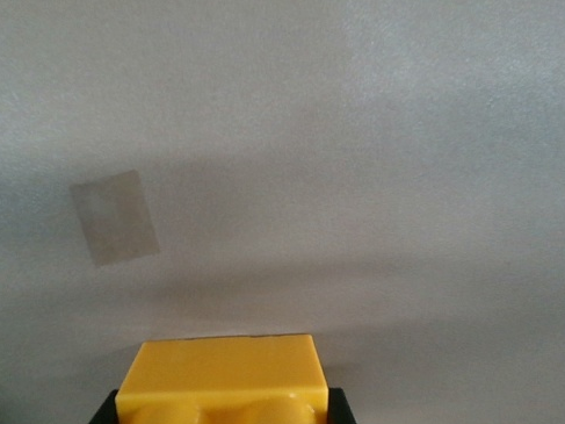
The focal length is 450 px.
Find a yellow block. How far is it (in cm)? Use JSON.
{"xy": [218, 407], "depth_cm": 13.5}
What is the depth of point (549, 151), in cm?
16.0
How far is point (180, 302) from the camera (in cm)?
16.7
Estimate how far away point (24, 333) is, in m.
0.168
